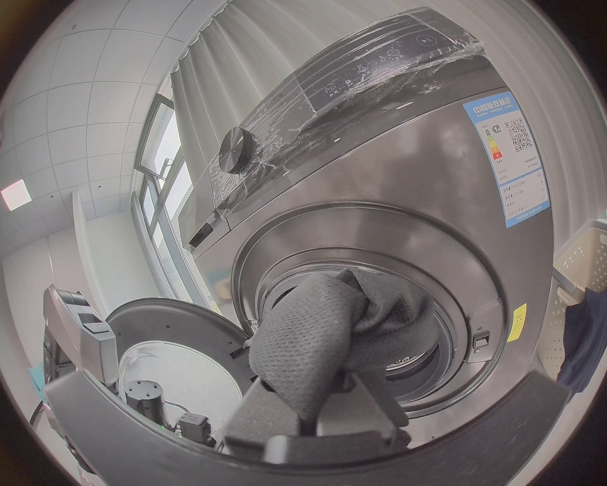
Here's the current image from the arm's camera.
closest to cam between the point at (x=303, y=149) and the point at (x=236, y=105)?
Answer:
The point at (x=303, y=149).
Seen from the camera, which is farther off, the point at (x=256, y=288) or the point at (x=266, y=226)?
Answer:
The point at (x=256, y=288).
Along the viewing direction, how far away is the point at (x=442, y=251)?
Answer:
About 12.3 cm.
Please verify whether the lens is less than 7 cm from the point at (x=324, y=181).
Answer:
No.
From where this photo was taken, how far away is the point at (x=229, y=275)?
Answer:
About 28.7 cm.
How far from the point at (x=236, y=105) is the point at (x=256, y=288)?
Answer:
About 101.2 cm.
Distance, the point at (x=442, y=251) to the point at (x=266, y=226)?
Answer:
About 19.4 cm.
